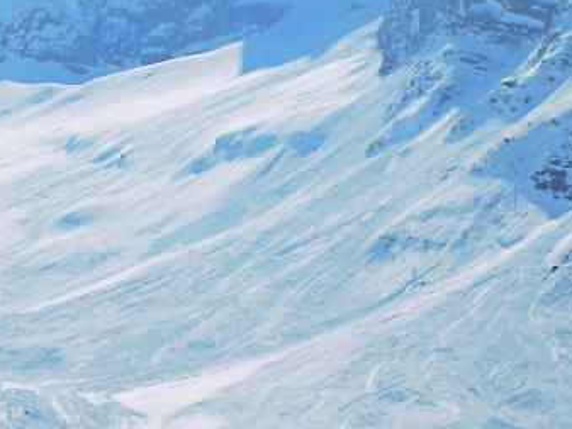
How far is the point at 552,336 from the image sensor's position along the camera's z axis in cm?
8026

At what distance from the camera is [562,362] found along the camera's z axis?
76989 millimetres

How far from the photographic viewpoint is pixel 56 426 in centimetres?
7594

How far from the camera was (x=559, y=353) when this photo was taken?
78060mm

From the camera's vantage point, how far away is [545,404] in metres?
72.8

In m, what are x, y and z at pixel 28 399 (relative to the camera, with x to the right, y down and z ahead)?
(-19.46, 13.95, 76.36)

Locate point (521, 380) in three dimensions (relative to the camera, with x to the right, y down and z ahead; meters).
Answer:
(17.62, 12.43, 76.47)

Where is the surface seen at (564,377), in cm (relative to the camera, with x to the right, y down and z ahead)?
(2045, 1198, 7528)

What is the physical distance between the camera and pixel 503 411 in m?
73.6

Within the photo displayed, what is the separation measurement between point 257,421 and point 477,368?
17.6m

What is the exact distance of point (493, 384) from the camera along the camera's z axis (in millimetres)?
77044

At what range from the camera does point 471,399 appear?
250ft

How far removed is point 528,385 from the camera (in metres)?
75.6
